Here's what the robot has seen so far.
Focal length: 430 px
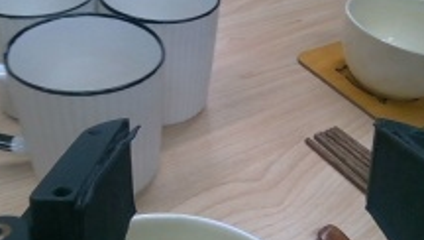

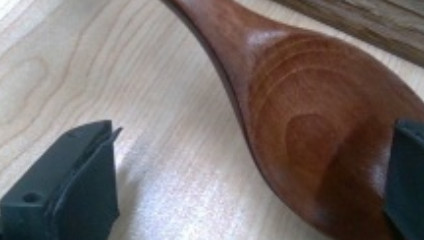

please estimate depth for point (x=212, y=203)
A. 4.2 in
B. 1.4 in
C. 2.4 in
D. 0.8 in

A

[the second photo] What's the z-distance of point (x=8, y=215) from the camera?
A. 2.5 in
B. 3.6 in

A

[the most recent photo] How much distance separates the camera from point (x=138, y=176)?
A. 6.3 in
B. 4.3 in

B

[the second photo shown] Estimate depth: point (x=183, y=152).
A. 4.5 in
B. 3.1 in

A

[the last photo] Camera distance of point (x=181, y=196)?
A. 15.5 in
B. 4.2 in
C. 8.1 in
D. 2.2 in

B

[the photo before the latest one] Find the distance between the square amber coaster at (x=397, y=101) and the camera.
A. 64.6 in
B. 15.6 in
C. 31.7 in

B

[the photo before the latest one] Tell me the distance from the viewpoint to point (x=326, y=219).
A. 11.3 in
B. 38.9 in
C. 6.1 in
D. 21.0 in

A

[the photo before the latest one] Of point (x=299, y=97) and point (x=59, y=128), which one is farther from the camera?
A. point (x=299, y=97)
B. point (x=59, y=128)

A

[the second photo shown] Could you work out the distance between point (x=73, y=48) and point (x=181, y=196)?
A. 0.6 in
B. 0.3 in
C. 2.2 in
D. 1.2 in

C

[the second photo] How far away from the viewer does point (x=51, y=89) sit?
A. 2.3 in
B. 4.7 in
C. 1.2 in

B

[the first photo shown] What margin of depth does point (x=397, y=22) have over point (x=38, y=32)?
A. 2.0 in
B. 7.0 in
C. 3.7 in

B

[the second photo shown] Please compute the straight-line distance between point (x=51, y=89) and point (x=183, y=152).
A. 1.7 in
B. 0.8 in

A

